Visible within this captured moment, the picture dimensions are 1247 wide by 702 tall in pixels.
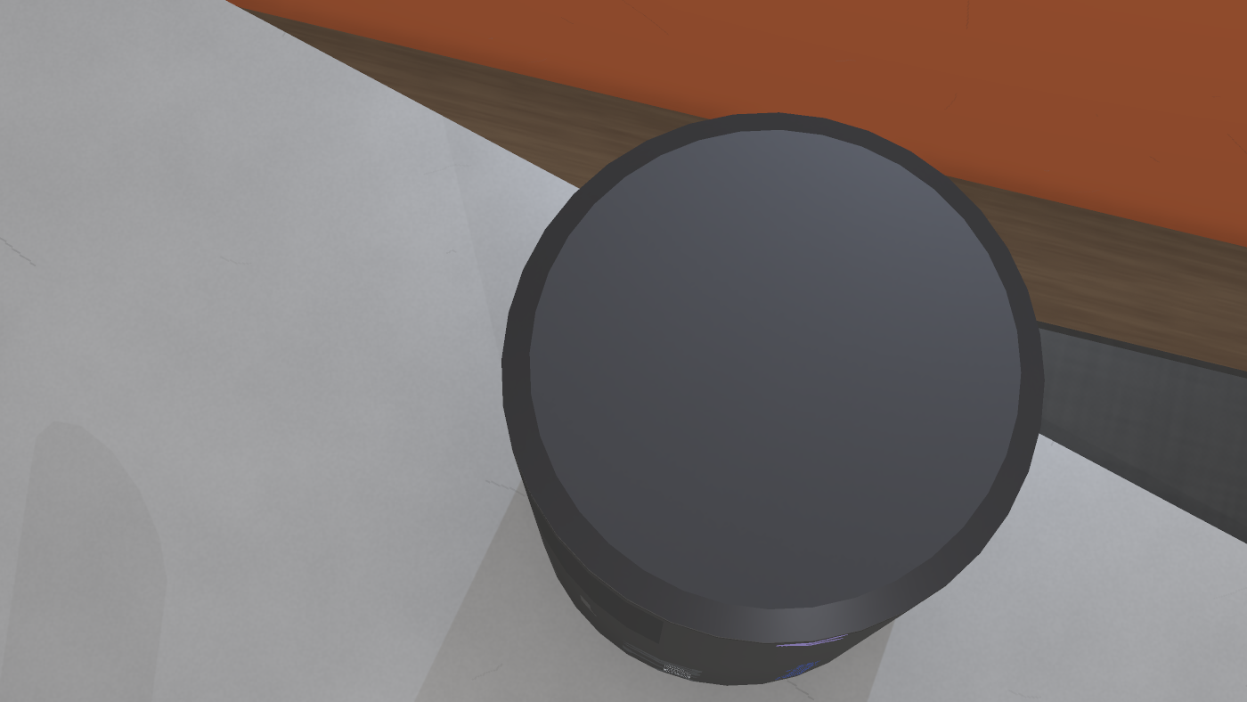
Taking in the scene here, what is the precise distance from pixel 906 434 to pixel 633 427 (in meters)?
0.036

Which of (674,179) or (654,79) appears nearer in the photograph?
(674,179)

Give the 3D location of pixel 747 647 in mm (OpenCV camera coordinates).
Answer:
(17, 41, 262)

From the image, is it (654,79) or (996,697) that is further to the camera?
(654,79)

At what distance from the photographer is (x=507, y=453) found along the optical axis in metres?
0.366

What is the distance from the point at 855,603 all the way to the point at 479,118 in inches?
40.09

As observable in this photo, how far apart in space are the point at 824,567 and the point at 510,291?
0.451 feet

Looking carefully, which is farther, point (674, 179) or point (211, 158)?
point (211, 158)

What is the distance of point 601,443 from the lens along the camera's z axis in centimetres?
25.5

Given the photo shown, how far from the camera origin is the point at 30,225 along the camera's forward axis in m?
0.377

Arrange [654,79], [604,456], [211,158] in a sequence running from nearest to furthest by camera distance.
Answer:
1. [604,456]
2. [211,158]
3. [654,79]

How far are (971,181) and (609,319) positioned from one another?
1.006m

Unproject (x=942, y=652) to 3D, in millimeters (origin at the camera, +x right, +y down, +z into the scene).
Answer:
(60, 56, 358)

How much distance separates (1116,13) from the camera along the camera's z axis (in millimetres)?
955

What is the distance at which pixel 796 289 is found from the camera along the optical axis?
0.852 ft

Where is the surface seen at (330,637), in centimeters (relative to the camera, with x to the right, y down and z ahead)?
(-5.5, 5.4, 35.8)

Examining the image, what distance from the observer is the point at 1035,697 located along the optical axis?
14.00 inches

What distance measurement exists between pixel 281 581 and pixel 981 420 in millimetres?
158

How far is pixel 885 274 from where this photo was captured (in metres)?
0.260

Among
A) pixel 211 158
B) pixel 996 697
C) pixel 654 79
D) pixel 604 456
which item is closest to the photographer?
pixel 604 456

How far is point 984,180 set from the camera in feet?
4.023

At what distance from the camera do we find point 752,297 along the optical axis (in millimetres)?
259

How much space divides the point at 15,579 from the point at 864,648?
16.0 centimetres
